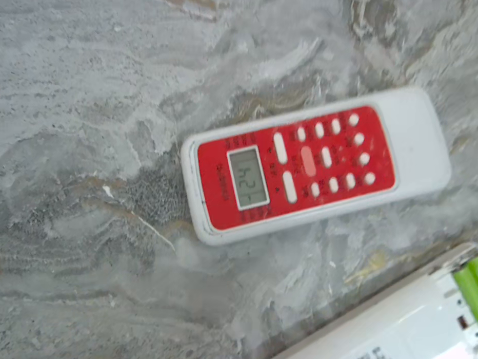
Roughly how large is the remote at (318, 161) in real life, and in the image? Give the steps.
Real span ≈ 13.2 cm
Edge pixels: (187, 194), (441, 131)
Span in the image = √((441 - 187)² + (194 - 131)²) = 262 px
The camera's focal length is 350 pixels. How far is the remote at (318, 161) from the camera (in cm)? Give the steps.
Depth = focal length · real span / span in the image = 350 · 13.2 / 262 = 17.6 cm
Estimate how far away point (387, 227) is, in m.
0.185
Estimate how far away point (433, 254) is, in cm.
18.4
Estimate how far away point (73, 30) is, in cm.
19.8
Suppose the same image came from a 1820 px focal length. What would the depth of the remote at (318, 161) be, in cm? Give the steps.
Depth = focal length · real span / span in the image = 1820 · 13.2 / 262 = 91.7 cm
